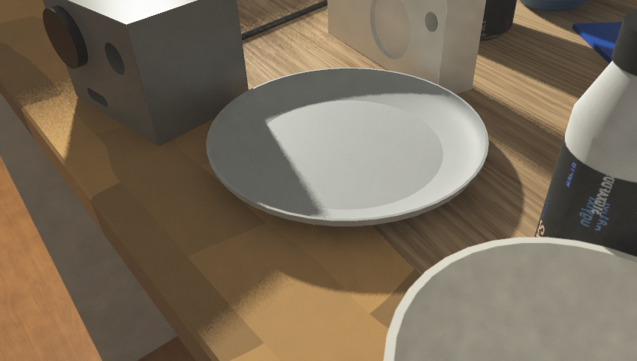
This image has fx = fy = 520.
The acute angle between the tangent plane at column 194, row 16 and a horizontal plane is 90 degrees.
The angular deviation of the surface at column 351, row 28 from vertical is 0 degrees.
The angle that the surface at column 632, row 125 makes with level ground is 69 degrees.
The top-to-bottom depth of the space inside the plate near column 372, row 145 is 13 millimetres.
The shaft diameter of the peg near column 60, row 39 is 39 millimetres.
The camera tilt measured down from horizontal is 38 degrees.
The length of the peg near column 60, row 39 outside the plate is 7 millimetres.
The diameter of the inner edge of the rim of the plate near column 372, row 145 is 160 millimetres.
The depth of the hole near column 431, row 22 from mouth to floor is 9 millimetres.
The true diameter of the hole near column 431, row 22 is 13 millimetres.
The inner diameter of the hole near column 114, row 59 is 20 millimetres.
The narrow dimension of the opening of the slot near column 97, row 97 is 9 millimetres.
